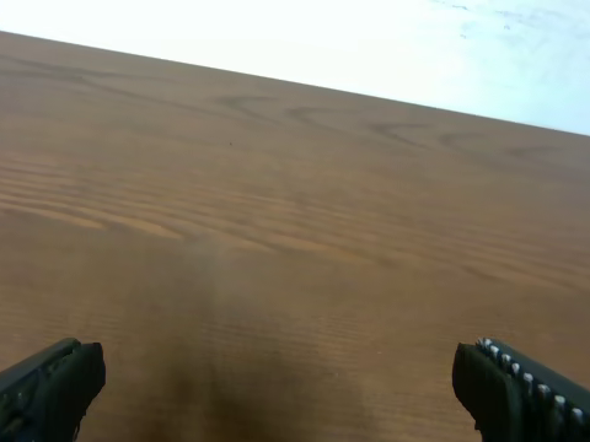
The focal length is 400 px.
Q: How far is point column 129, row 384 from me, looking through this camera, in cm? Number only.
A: 22.3
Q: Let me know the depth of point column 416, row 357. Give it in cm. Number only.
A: 27.6
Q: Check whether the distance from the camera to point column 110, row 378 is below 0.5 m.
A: yes
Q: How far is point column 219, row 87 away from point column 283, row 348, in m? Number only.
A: 0.374
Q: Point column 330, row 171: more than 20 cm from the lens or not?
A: yes
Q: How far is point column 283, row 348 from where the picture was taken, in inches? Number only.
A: 10.3
